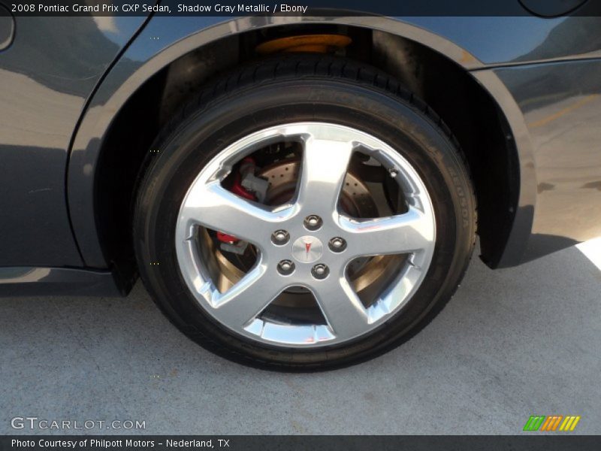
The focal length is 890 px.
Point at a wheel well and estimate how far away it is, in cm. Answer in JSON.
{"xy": [365, 48], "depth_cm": 172.1}
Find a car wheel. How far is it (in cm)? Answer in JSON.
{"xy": [305, 213], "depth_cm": 166.9}
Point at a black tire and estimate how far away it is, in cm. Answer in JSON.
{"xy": [272, 108], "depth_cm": 160.1}
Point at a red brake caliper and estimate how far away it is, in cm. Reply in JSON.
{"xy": [240, 192], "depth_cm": 178.0}
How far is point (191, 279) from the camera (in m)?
1.723
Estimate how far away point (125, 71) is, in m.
1.536
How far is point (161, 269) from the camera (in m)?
1.716
